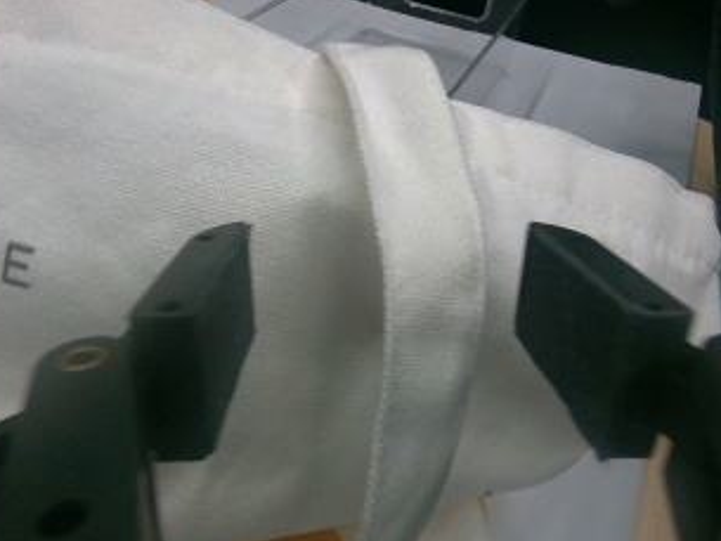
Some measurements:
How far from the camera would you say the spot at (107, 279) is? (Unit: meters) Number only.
0.112

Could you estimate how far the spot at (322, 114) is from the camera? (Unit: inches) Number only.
4.9

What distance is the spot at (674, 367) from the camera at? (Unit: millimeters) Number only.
76

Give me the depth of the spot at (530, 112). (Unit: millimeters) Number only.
462

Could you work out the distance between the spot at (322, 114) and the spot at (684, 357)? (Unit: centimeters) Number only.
9.0

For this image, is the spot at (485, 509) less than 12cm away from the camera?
no

